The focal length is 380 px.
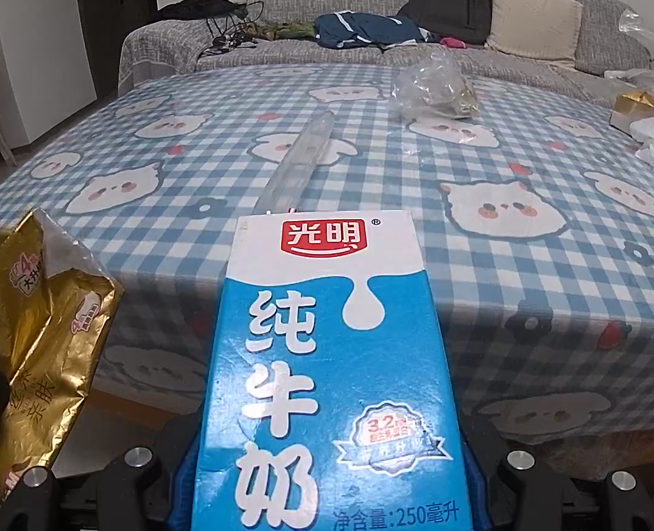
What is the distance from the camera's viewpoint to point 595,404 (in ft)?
0.769

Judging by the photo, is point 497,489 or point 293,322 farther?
point 293,322

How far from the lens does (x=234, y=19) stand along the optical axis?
4.534 feet

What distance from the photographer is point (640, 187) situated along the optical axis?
12.35 inches

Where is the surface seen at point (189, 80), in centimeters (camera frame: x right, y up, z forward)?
(-26.9, 36.5, 63.8)

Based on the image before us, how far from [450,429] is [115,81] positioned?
12.071 ft

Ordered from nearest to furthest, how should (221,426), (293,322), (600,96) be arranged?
(221,426) < (293,322) < (600,96)

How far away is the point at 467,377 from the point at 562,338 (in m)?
0.071

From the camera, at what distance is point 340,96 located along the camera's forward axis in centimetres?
48.0

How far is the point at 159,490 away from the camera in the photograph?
0.209ft

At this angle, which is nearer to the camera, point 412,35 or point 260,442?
point 260,442

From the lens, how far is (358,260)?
119 millimetres

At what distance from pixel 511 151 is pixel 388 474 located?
14.63 inches

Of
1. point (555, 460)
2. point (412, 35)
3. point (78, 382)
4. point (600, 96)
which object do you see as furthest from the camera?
point (412, 35)

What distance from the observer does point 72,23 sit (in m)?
1.982

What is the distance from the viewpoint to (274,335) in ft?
0.330

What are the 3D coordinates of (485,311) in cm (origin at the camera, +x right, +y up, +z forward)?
(8.8, -2.4, 19.4)

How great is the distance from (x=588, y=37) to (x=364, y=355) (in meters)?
1.926

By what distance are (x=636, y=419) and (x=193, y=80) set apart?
2.782 ft

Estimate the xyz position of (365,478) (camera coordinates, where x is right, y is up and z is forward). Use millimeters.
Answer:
(8, -46, 72)

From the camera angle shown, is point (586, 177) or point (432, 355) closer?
point (432, 355)

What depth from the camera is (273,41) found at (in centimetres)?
127.1

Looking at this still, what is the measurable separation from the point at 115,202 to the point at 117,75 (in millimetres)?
3400
